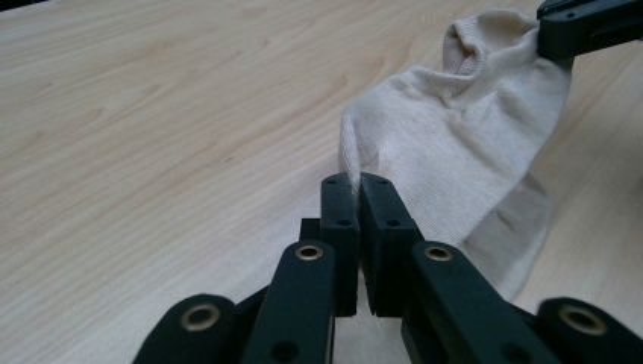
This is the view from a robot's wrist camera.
More than 7 centimetres between the camera and the point at 379,345? (Y/N)
Y
How far from the point at 581,284 is the point at 207,188, in cm? Roughly is fine. Say it as you would aloud.
twenty-three centimetres
Tell me which of the point at 290,35 and the point at 93,340 sits nearer to the lens.
the point at 93,340
The point at 207,188 vs the point at 156,44: is the first one farther from the camera? (Y/N)
N
Does the gap between the lens and the point at 581,284 exceed 40 centimetres? (Y/N)
N
Depth of the point at 531,132 from the viewer, in cm? Roughly is fine. Say it as you would aloud.
sixteen centimetres
